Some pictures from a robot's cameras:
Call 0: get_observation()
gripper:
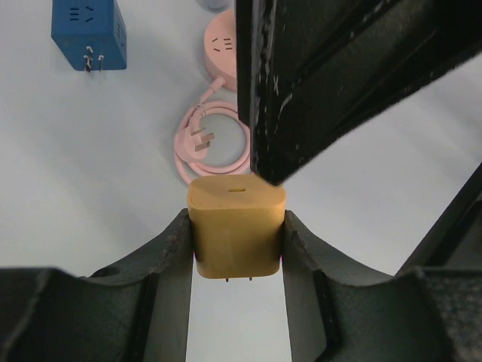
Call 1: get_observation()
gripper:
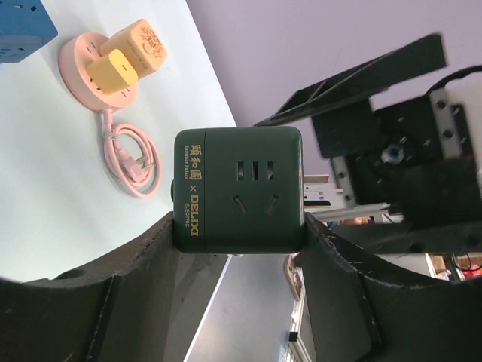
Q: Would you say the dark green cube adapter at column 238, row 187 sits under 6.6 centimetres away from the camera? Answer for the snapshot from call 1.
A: no
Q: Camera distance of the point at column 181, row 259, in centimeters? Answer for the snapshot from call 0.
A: 10.5 centimetres
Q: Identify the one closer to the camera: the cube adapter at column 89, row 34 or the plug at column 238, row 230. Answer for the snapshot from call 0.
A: the plug
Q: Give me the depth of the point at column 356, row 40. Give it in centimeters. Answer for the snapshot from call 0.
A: 7.8 centimetres
